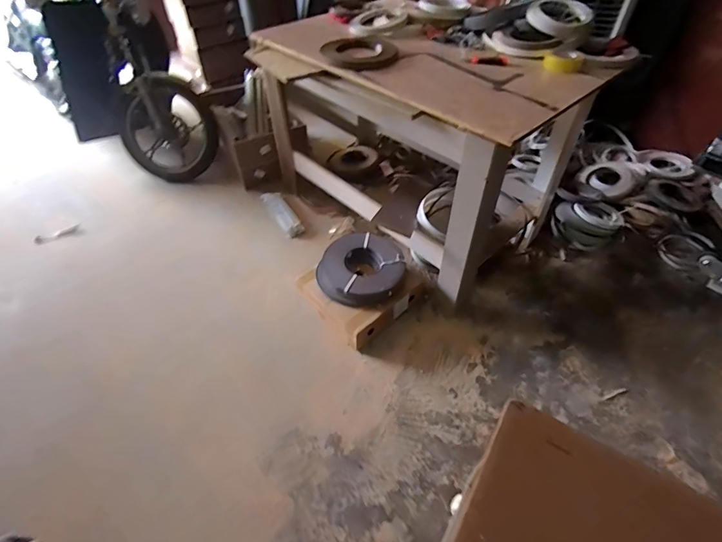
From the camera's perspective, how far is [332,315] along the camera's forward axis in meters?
1.613

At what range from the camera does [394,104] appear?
1347 mm

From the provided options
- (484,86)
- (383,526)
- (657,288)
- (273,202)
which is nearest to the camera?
(383,526)

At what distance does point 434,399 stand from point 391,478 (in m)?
0.301

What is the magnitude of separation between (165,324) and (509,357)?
1482 millimetres

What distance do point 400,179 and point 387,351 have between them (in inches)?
45.14

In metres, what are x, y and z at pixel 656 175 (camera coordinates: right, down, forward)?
(1.579, -0.508, 2.146)

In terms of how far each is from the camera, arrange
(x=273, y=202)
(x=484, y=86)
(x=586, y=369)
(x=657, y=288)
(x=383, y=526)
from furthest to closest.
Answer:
(x=273, y=202)
(x=657, y=288)
(x=586, y=369)
(x=484, y=86)
(x=383, y=526)

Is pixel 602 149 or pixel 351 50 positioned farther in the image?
pixel 602 149

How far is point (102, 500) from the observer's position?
1332 mm

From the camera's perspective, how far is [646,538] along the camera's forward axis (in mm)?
652

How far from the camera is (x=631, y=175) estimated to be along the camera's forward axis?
214.5cm

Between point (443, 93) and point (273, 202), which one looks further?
point (273, 202)

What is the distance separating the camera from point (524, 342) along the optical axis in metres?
1.560

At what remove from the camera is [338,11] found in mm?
1963

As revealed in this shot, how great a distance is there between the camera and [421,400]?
1424 mm

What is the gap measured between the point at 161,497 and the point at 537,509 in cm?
120.0

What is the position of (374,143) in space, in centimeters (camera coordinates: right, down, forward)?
(8.5, -81.5, 257.1)

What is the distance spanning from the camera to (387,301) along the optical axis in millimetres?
1587

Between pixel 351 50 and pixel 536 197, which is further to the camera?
pixel 536 197

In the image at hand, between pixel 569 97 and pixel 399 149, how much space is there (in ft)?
4.011

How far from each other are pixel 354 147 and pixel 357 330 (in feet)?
4.599

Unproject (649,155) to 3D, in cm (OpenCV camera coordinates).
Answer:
(163.7, -65.3, 227.9)
